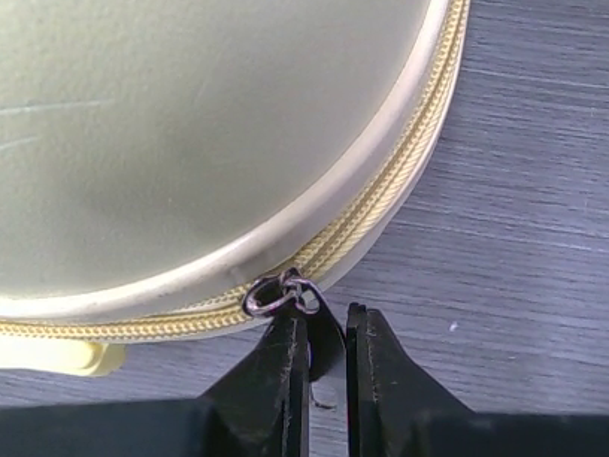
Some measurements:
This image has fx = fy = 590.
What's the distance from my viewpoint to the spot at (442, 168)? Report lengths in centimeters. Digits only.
24.5

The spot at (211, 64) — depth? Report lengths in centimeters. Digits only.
10.3

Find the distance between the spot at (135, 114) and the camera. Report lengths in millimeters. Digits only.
103

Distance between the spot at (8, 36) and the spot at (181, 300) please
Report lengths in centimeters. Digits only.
6.5

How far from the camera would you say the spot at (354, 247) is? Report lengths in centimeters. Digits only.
14.9

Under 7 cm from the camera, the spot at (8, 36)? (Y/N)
N

